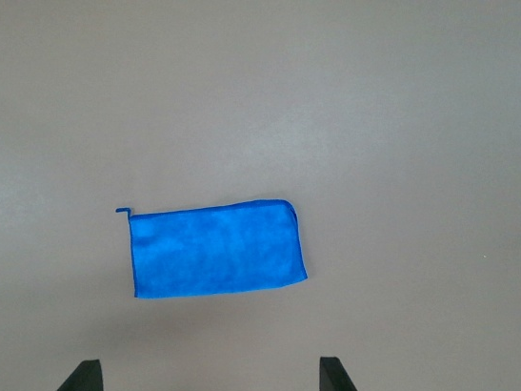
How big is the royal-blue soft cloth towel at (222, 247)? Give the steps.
Physical span ≈ 29.1 cm
Opposite edges: (131, 253), (299, 243)
Span in the image = √((299 − 131)² + (253 − 243)²) = 168 px
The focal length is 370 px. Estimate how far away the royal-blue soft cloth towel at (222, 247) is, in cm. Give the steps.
Distance from the camera = focal length × physical span / span in the image = 370 × 29.1 / 168 = 64.1 cm
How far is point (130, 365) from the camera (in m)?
0.661
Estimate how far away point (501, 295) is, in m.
0.635
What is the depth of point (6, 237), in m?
0.646
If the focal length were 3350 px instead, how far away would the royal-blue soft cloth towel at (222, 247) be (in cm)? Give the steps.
Distance from the camera = focal length × physical span / span in the image = 3350 × 29.1 / 168 = 580.3 cm
